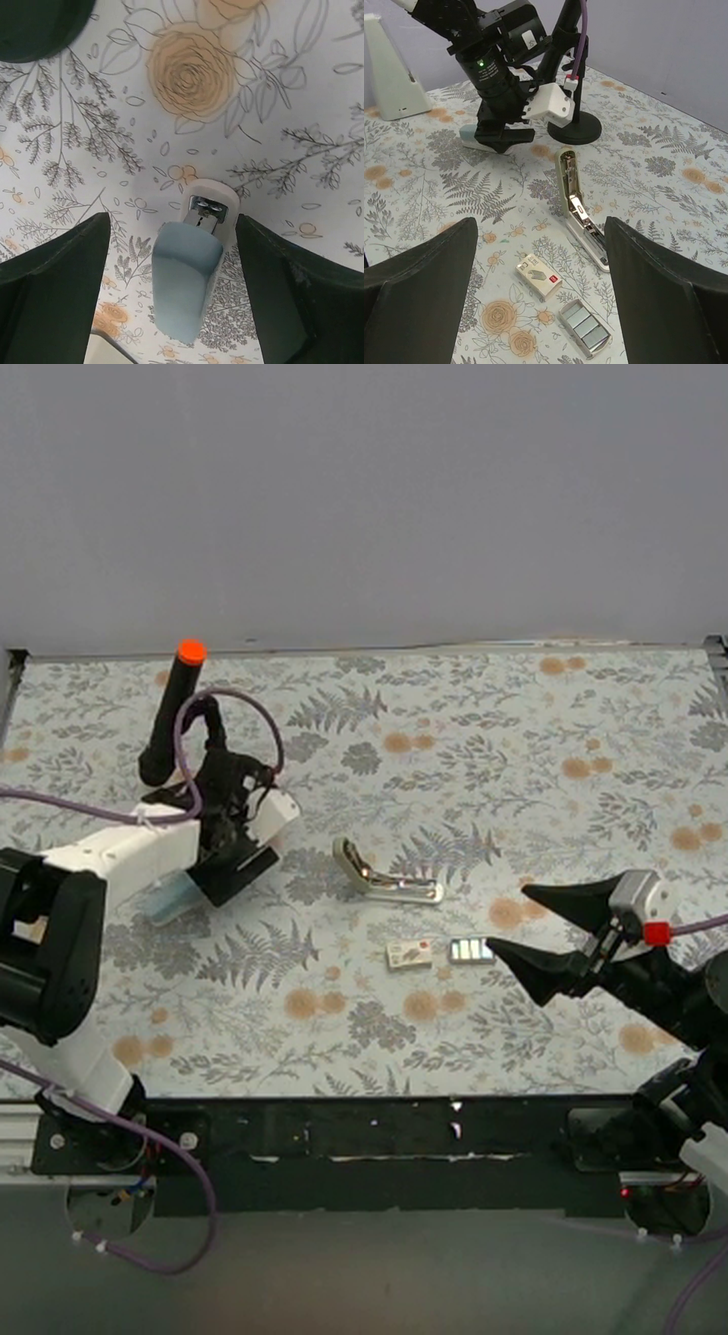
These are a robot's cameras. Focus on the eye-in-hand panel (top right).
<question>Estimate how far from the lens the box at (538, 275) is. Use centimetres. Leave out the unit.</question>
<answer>36.5</answer>
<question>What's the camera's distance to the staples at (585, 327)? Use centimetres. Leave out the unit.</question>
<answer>32.6</answer>
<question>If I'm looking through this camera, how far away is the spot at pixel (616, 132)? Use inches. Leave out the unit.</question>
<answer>24.9</answer>
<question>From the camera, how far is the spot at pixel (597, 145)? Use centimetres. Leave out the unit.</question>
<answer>59.9</answer>
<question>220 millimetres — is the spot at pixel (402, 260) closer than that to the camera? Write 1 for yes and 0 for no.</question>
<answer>1</answer>
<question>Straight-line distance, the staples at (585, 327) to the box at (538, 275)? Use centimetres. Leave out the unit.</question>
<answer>8.0</answer>
